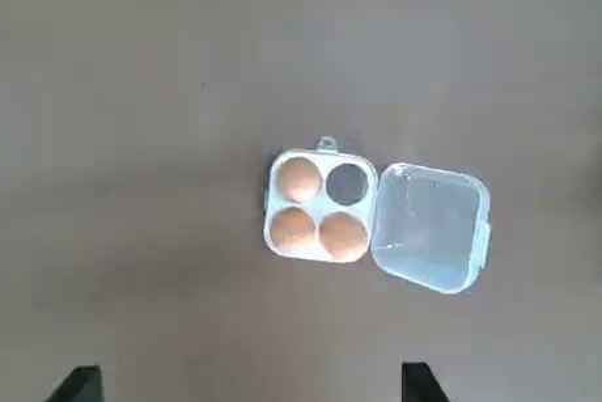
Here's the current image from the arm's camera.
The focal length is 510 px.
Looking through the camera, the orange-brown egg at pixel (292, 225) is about 47 centimeters away.
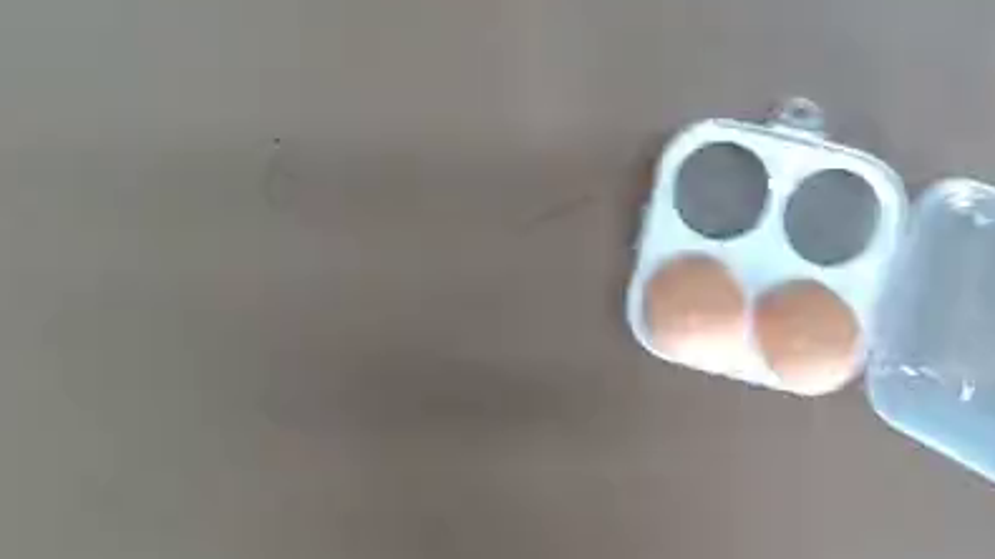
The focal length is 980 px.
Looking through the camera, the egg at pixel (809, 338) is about 39 centimeters away.
